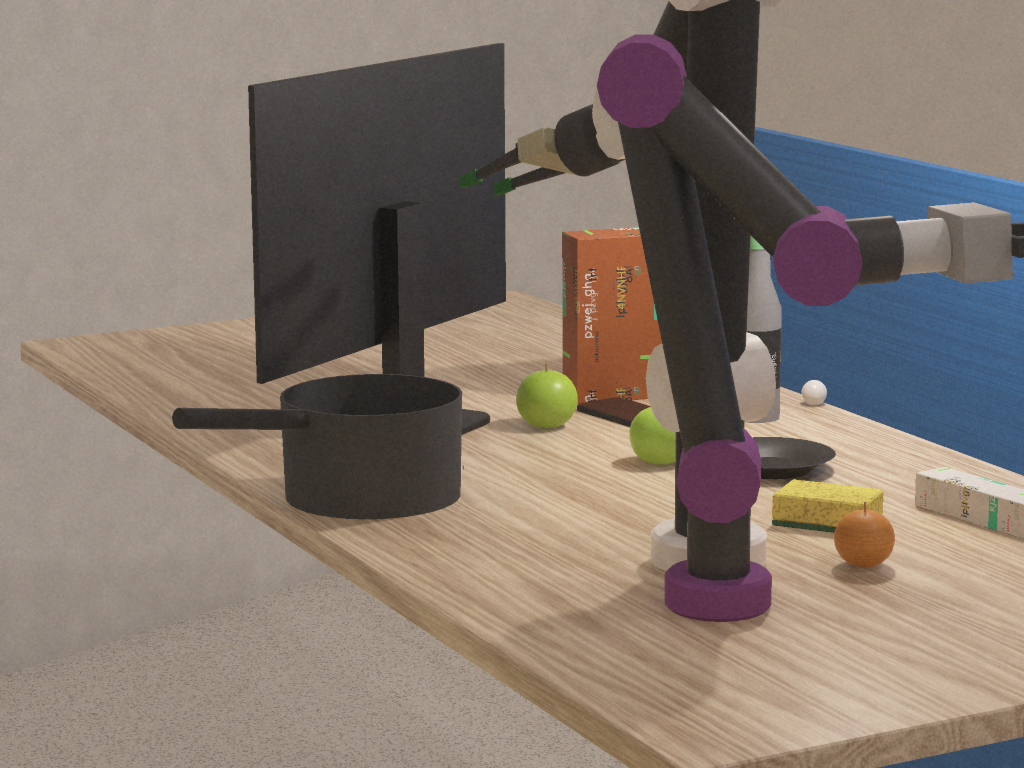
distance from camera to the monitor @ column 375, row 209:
3.02 m
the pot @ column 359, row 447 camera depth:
2.72 m
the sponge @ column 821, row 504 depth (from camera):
2.68 m
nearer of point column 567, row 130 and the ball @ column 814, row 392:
point column 567, row 130
